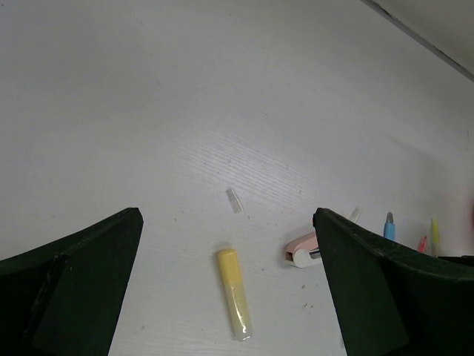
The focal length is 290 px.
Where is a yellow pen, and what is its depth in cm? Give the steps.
Pixel: (227, 257)
Opposite edges: (226, 249), (245, 339)
Apparent span = √((245 − 226)² + (339 − 249)²) = 92 px
Real span ≈ 12.1 cm
Distance from the camera = focal length × real span / apparent span = 290 × 12.1 / 92 = 38.1 cm
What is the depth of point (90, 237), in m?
0.102
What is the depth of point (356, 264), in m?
0.098
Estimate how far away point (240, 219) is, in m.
0.385
